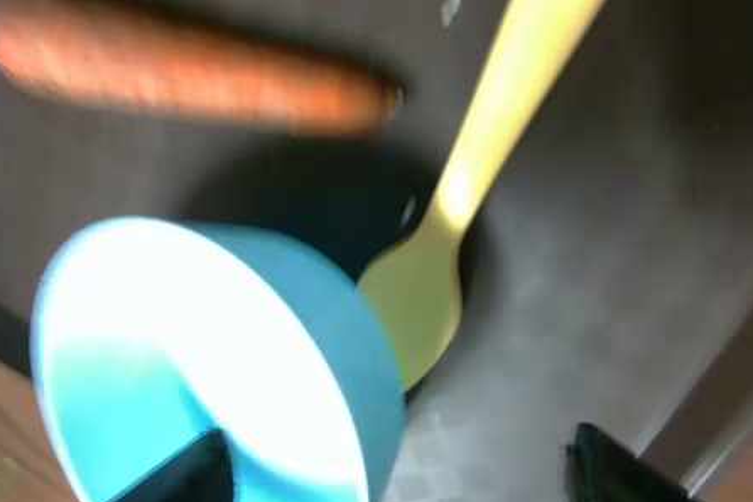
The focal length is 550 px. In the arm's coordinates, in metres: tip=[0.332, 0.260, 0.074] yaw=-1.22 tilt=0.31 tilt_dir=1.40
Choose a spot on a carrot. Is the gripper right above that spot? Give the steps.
Carrot: pixel (88, 53)
Where the gripper would land: (460, 318)
Gap right in the picture ~ -0.110 m
Gap up in the picture ~ 0.078 m
Picture right, in the arm's axes = (cos(yaw), sin(yaw)) = (cos(-1.22), sin(-1.22)) = (0.344, -0.939)
Picture up, in the arm's axes = (-sin(yaw), cos(yaw)) = (0.939, 0.344)
Move = gap right * picture right + gap up * picture up = -0.110 * (0.344, -0.939) + 0.078 * (0.939, 0.344) = (0.035, 0.130) m
Target = tip + move = (0.332, 0.260) + (0.035, 0.130) = (0.367, 0.390) m
Distance to move = sqrt(0.035**2 + 0.130**2) = 0.135 m
Lined up (within 0.02 m)? 0.135 >= 0.02, so no
